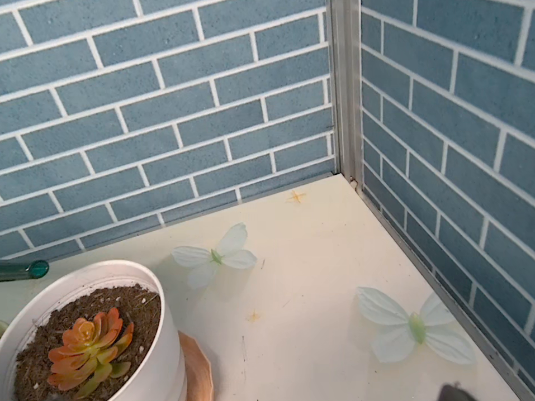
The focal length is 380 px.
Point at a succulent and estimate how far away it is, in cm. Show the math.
Location: (88, 352)
Edges: (74, 323), (106, 378)
Size in the image = √((106 - 74)² + (378 - 323)²) = 64 px
Real size ≈ 4.7 cm
Distance = focal length × real size / size in the image = 380 × 4.7 / 64 = 27.9 cm
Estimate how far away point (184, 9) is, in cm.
44.4
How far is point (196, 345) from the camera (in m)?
0.373
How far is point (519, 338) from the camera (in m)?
0.340
